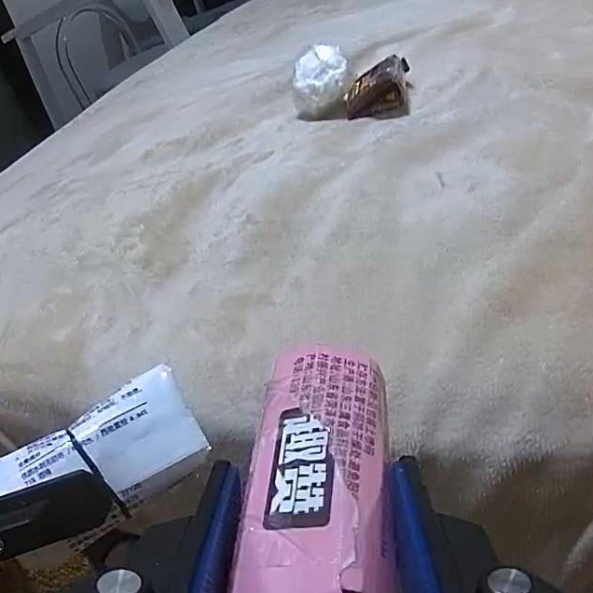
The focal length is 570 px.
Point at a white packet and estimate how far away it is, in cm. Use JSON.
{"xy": [142, 440], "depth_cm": 16.5}
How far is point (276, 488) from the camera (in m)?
0.104
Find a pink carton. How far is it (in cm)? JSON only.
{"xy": [313, 558], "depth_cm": 9.1}
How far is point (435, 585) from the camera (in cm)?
7.6
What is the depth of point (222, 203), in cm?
38.2
